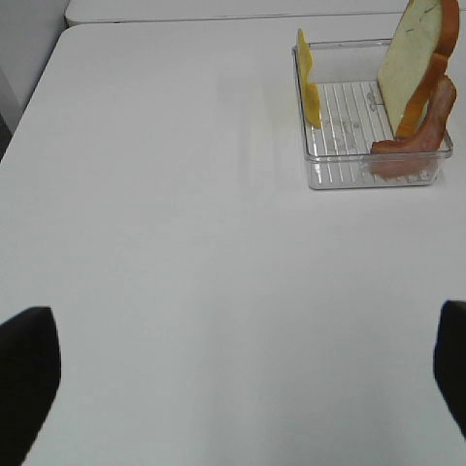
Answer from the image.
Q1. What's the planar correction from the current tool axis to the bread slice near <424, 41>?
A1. The gripper is lined up with the bread slice near <424, 41> once it moves 6.9 inches to the right and 2.4 inches up.

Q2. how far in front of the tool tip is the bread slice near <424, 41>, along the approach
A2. Looking down the gripper's axis, the fingertips are behind the bread slice near <424, 41> by 15.0 inches.

